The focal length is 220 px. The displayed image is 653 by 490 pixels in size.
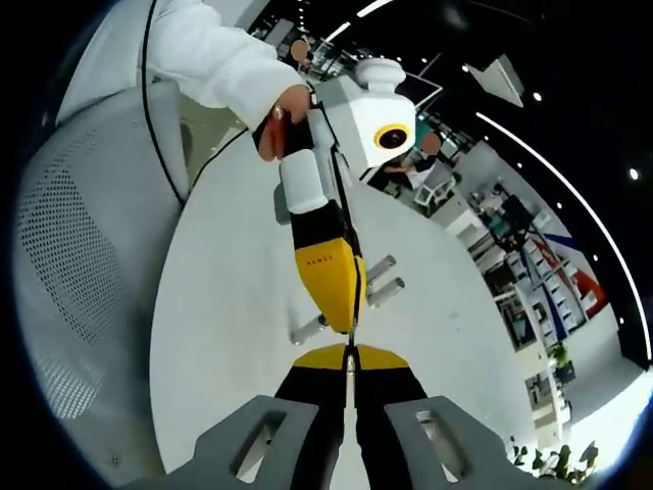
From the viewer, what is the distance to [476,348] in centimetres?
46.4

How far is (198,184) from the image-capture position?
0.272 m

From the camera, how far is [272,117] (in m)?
0.132

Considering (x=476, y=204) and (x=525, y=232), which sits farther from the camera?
(x=476, y=204)

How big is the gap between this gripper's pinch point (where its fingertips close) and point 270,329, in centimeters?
12.4

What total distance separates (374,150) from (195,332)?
8.97 inches

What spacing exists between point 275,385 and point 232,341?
2.44 inches

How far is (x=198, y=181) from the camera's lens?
0.275 metres

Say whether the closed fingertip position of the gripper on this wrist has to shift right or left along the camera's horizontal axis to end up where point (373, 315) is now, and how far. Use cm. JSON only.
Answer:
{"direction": "right", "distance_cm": 5.0}

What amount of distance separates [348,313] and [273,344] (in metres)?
0.144

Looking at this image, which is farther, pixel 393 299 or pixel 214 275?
pixel 393 299

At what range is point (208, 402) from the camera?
0.131 m

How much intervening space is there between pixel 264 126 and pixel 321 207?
0.092 m

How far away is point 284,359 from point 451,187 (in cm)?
381.7

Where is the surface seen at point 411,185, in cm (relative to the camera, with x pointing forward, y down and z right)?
(235.4, -75.5, 84.1)

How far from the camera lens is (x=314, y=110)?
0.383ft

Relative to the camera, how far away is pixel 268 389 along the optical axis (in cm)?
17.4

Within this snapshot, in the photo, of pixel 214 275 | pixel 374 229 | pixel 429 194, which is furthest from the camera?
pixel 429 194

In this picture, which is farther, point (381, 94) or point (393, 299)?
point (393, 299)

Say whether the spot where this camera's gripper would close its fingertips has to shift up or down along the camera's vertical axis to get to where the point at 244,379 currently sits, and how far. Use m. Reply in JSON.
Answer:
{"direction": "down", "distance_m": 0.061}

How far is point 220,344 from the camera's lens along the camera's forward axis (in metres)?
0.175

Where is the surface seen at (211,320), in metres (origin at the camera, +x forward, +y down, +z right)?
(0.184, 0.070, -0.128)

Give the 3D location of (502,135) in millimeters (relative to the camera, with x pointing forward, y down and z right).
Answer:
(3619, -2804, 3977)

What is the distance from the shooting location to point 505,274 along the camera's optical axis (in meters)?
3.718

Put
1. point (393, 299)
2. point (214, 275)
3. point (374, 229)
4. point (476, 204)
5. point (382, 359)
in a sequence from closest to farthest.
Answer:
point (382, 359), point (214, 275), point (393, 299), point (374, 229), point (476, 204)

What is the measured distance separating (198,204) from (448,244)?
0.872 m

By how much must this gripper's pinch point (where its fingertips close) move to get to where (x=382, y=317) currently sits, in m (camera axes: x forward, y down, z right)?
(0.207, 0.047, 0.065)
